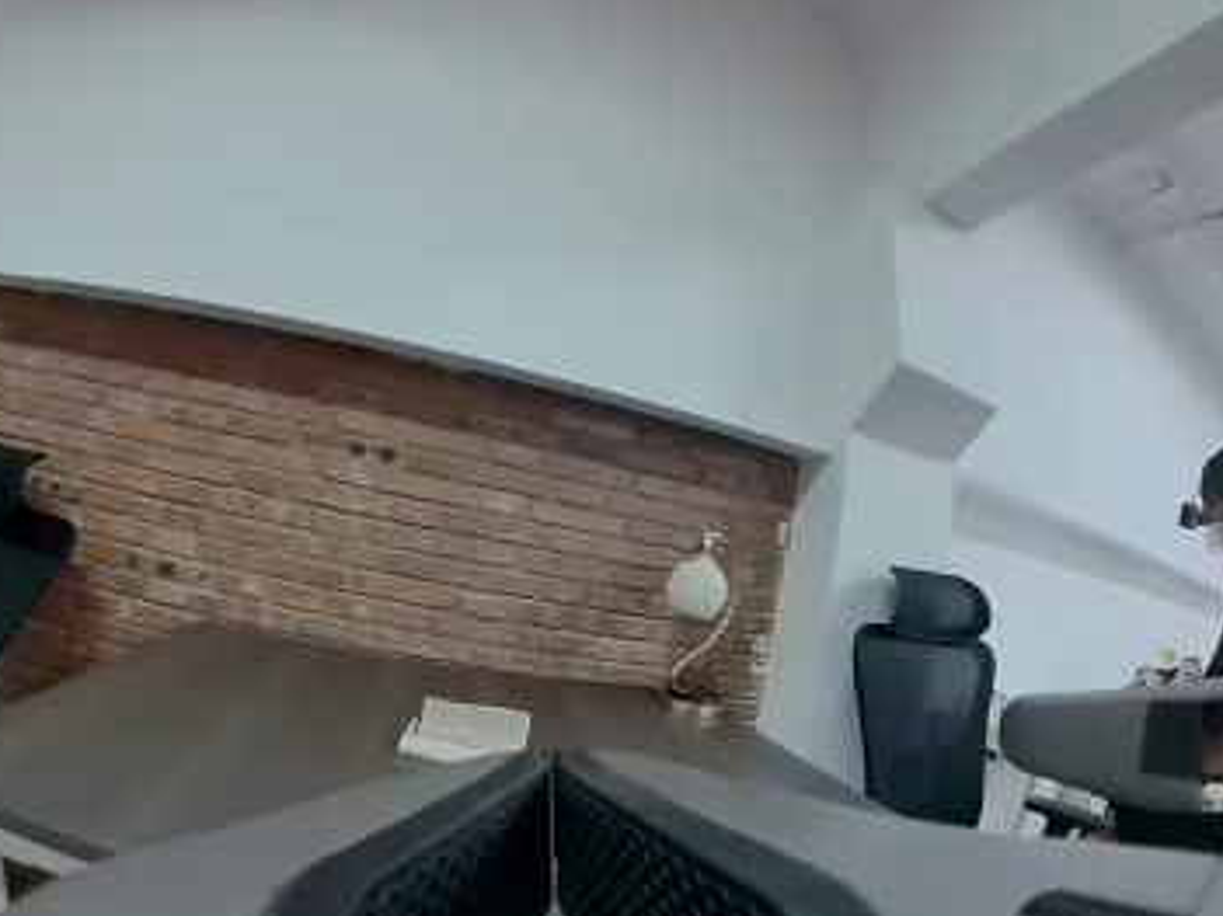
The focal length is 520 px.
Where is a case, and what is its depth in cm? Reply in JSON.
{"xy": [465, 729], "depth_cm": 72.4}
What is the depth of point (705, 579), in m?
1.098
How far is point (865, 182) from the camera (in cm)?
130.3
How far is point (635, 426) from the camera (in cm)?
129.9
